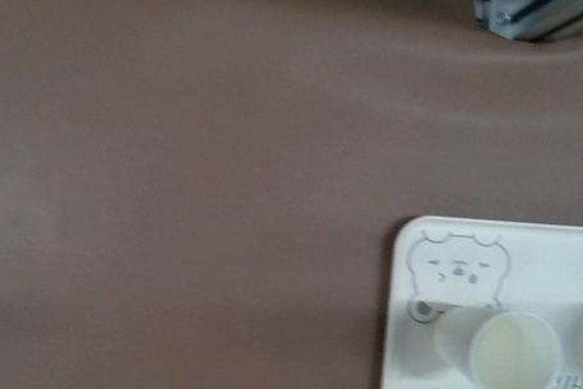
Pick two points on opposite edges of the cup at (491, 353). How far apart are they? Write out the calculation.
Physical size ~ 7.0 cm
Edges: (473, 383), (518, 312)
Size in pixels = sqrt((518 - 473)**2 + (383 - 312)**2) = 84 px
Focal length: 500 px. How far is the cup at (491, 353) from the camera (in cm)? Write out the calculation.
Distance = focal length * physical size / size in pixels = 500 * 7.0 / 84 = 41.7 cm
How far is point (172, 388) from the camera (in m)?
0.47
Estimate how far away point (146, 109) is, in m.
0.46
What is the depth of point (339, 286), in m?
0.47
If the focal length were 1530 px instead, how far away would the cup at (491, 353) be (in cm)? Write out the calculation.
Distance = focal length * physical size / size in pixels = 1530 * 7.0 / 84 = 127.5 cm
